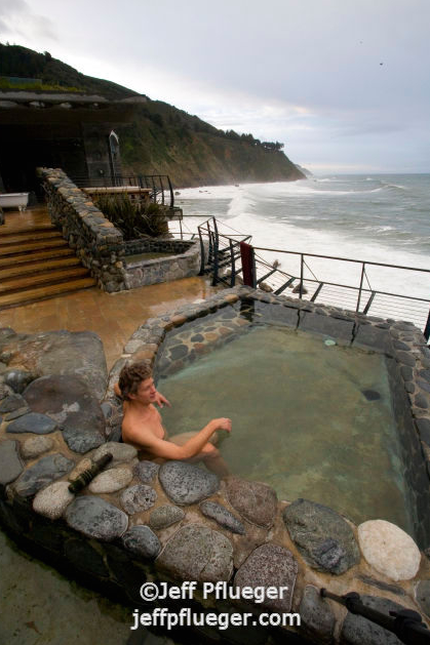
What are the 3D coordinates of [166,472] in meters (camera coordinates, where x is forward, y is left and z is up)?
(2.14, 0.33, -1.02)

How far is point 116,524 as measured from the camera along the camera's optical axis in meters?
1.82

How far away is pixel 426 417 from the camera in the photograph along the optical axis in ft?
9.79

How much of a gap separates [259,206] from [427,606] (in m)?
41.6

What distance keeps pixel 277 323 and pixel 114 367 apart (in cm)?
264

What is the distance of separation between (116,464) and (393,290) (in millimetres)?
14324

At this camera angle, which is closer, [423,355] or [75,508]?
[75,508]

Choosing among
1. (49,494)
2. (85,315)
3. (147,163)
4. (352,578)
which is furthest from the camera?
(147,163)

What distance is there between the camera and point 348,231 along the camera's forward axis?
87.7 feet

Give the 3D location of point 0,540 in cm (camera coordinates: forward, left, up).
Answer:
(229, 157, -160)

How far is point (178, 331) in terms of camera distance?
4.79 m

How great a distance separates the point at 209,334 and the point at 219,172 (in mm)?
80489

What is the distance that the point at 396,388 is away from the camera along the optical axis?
3589 millimetres

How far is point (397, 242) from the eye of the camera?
75.0 feet

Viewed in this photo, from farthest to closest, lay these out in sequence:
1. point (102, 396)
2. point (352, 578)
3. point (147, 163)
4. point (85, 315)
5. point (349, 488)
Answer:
point (147, 163) > point (85, 315) > point (102, 396) > point (349, 488) > point (352, 578)

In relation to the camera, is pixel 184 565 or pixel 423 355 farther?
pixel 423 355

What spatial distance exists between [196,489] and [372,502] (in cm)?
148

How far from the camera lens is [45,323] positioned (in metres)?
5.42

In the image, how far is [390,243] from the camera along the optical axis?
73.9 feet

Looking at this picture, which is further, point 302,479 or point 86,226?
point 86,226

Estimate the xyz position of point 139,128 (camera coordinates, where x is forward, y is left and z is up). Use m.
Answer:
(59.11, 14.32, 36.61)

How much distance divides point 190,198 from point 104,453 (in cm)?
4889

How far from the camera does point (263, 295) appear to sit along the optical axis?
565cm
